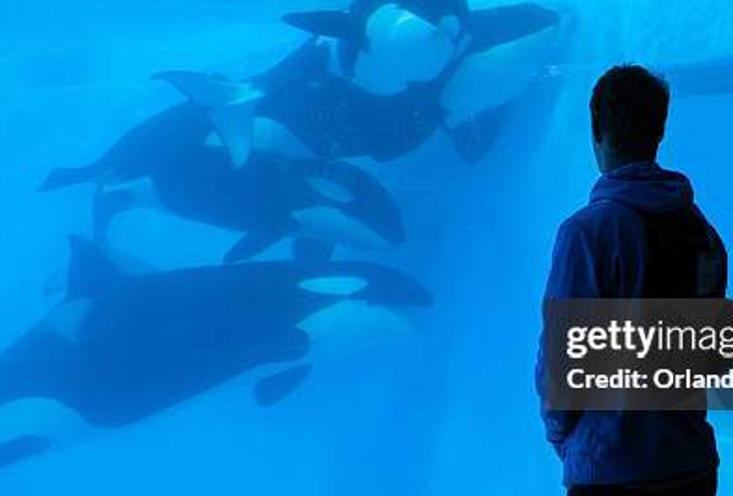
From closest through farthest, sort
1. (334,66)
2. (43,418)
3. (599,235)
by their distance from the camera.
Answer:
1. (599,235)
2. (334,66)
3. (43,418)

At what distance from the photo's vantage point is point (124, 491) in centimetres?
3857

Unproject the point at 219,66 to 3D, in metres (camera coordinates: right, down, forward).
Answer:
(-3.35, -4.16, 26.19)

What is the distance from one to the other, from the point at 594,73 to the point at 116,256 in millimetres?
14444

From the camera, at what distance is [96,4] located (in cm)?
1904

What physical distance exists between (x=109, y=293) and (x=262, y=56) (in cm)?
728

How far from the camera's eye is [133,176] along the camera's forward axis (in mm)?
21214

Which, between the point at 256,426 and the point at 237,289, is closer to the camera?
the point at 237,289

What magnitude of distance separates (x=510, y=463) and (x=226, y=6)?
72.7ft

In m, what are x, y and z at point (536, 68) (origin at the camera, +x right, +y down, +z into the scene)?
(4.94, -5.25, 32.83)

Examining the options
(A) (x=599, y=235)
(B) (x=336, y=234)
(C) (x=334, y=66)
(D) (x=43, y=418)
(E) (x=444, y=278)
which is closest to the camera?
(A) (x=599, y=235)

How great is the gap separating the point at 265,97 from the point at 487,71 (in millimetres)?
5108

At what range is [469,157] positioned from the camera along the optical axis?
1248 inches

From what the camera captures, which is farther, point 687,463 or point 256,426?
point 256,426

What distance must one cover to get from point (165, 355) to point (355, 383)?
8.53 metres

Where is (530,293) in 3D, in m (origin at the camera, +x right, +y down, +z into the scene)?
(4.89, 1.36, 33.69)

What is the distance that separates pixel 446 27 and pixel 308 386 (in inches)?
787

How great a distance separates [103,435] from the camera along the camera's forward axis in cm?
3804

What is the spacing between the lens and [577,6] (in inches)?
881

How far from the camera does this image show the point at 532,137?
1418 inches

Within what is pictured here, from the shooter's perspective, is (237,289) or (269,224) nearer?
(269,224)

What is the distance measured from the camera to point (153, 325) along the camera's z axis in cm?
3155

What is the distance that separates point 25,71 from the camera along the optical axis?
30814 millimetres
